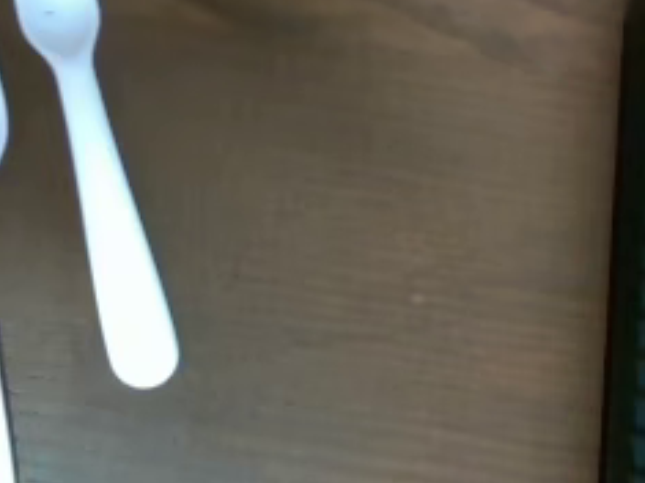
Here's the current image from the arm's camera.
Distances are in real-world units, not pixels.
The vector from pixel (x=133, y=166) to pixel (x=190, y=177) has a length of 19 millimetres.
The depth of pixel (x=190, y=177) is 287 millimetres.
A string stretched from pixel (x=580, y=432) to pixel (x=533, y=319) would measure 41 millimetres.
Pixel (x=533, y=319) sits 317 millimetres from the camera.
